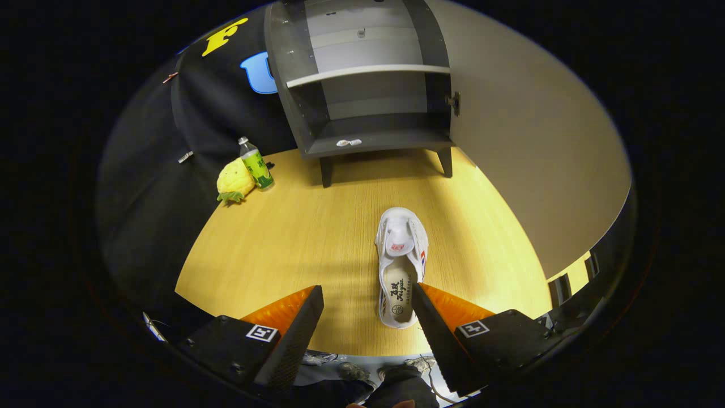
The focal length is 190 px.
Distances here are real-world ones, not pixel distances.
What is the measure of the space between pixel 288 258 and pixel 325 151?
0.919 ft

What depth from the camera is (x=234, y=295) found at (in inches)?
11.40

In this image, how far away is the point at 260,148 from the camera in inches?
28.61

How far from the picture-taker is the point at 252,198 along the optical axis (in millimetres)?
569

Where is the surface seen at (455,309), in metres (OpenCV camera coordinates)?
(0.056, 0.071, 0.092)

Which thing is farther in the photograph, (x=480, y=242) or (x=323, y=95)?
(x=323, y=95)

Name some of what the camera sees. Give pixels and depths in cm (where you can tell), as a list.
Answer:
- dark grey shoe cabinet [367,85]: 50.0 cm
- wooden table [294,238]: 39.7 cm
- white canvas shoe [401,267]
- yellow plush toy [234,181]: 50.0 cm
- green-labelled plastic bottle [256,164]: 47.3 cm

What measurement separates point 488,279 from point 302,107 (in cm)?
55.5

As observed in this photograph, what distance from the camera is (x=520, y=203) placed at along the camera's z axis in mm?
184

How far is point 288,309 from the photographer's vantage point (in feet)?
0.32

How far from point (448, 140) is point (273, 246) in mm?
489

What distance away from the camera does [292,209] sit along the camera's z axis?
479 millimetres

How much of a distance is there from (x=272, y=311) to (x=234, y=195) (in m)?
0.59

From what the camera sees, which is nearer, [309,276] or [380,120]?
[309,276]

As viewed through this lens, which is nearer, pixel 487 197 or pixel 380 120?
pixel 487 197

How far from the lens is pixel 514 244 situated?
0.913ft

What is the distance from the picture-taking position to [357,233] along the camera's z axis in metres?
0.38

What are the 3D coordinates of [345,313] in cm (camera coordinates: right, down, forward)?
(-3.3, 18.6, 25.3)
